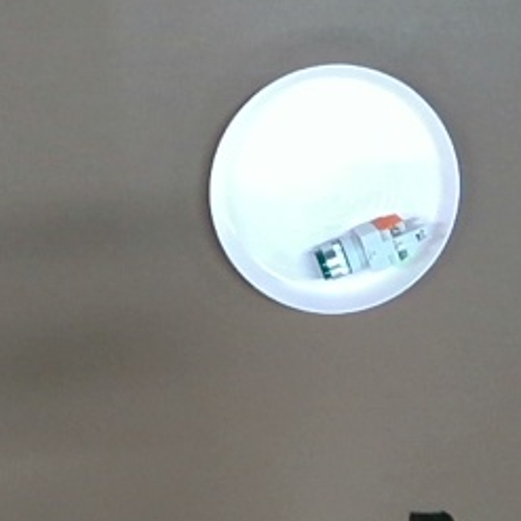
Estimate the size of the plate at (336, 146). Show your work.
Real span ≈ 18.6 cm
Edge pixels: (209, 189), (458, 189)
Apparent span = 458 − 209 = 249 px
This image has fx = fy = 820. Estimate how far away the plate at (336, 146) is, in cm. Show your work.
Depth = focal length × real span ÷ apparent span = 820 × 18.6 ÷ 249 = 61.3 cm
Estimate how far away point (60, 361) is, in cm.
63.7
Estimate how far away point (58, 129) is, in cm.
60.7
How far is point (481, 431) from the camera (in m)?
0.653
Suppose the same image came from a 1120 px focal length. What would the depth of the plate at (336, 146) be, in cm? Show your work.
Depth = focal length × real span ÷ apparent span = 1120 × 18.6 ÷ 249 = 83.7 cm
